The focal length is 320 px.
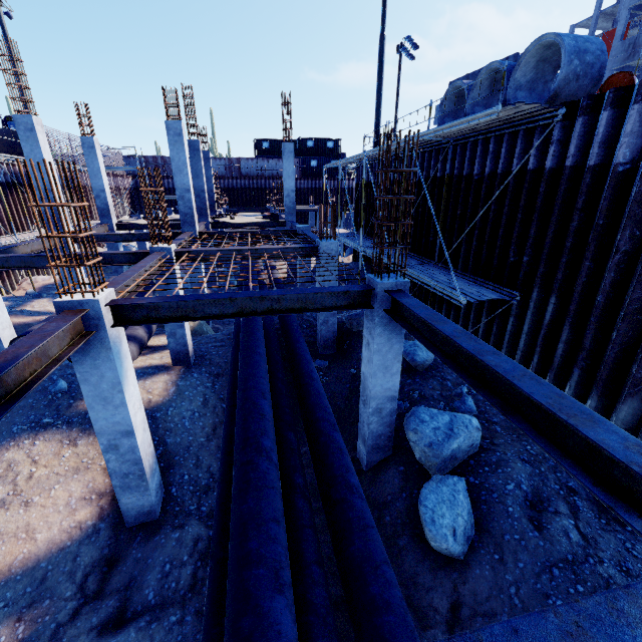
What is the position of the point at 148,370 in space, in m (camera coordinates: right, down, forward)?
(-5.50, 1.59, 10.27)

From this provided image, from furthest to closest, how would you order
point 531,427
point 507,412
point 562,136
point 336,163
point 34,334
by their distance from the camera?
point 336,163
point 562,136
point 34,334
point 507,412
point 531,427

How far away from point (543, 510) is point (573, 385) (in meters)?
2.93

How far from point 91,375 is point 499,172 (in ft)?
33.6

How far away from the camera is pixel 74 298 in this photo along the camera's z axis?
188 inches

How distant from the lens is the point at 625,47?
25656 mm

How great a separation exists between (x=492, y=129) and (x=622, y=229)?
14.5 ft

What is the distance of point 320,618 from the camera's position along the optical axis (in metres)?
3.50

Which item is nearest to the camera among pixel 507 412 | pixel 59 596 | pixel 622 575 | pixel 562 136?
pixel 507 412

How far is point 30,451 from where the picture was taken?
24.0 ft

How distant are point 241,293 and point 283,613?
165 inches

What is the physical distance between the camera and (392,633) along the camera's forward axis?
3357 mm

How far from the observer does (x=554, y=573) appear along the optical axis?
180 inches

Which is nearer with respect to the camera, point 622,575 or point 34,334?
point 34,334

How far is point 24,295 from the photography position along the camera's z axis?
1695cm

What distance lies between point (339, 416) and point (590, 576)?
6121mm

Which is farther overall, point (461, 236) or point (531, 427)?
point (461, 236)

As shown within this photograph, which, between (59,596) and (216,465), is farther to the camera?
(216,465)

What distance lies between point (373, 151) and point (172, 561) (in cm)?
1463

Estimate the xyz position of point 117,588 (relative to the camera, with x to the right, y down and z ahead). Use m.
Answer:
(-3.55, 4.68, 5.62)

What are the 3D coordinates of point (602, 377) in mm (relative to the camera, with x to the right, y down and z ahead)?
(5540, 1116, 6320)

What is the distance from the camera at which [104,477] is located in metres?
7.09

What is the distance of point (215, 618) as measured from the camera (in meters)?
3.51
